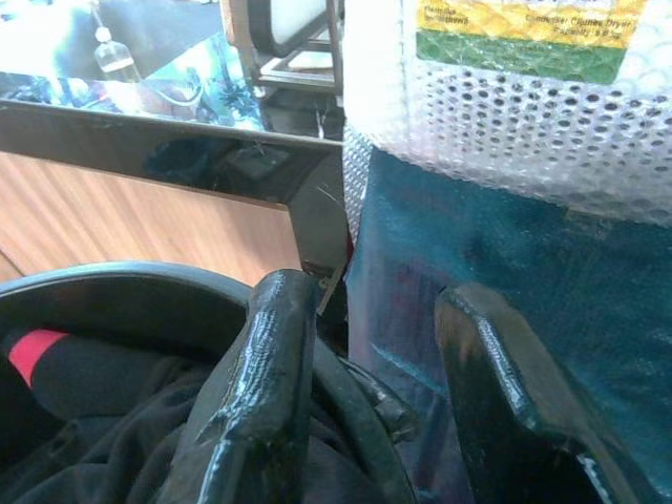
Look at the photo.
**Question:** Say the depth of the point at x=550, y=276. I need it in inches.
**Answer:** approx. 9.9 in

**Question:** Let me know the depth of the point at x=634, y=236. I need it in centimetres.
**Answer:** approx. 21.0 cm

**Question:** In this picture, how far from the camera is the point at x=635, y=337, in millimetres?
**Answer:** approx. 246 mm

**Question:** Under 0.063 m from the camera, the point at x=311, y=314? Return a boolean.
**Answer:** false

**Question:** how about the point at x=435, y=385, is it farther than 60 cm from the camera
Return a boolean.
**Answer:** false

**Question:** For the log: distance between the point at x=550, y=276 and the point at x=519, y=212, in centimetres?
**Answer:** approx. 4.7 cm

